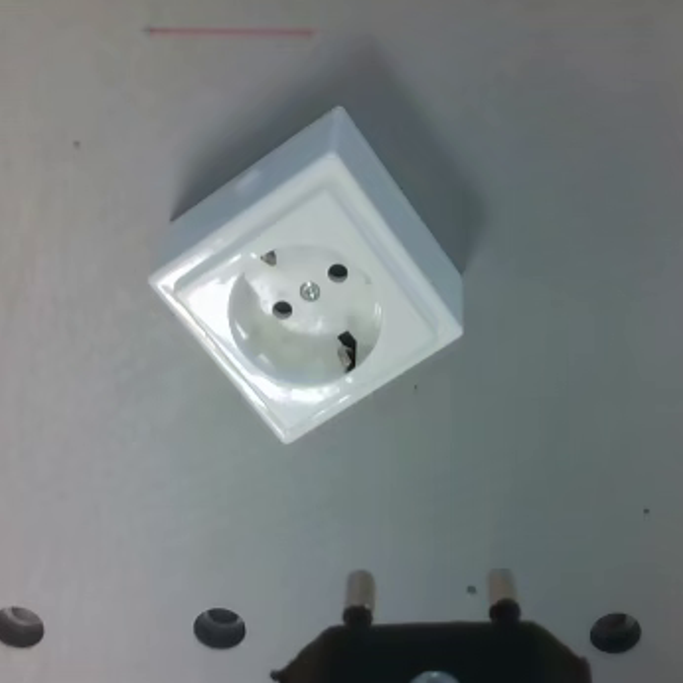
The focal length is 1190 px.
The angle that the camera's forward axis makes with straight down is 24°.
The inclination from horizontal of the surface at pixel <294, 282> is 20°.
